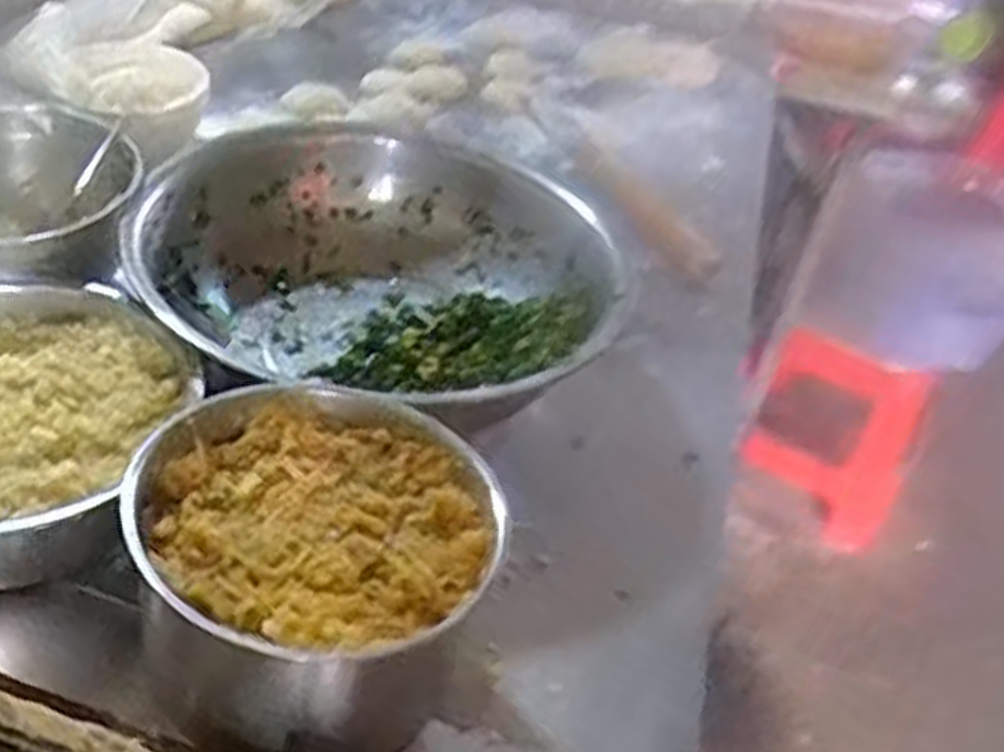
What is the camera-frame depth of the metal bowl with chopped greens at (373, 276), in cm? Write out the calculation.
Edge pixels: (132, 208), (624, 322)
Actual span across the line of sight ≈ 41.0 cm
Span in pixels = sqrt((624 - 132)^2 + (322 - 208)^2) = 505 px
Focal length ≈ 1120 px
Distance from the camera = focal length * actual span / span in pixels = 1120 * 41.0 / 505 = 90.9 cm
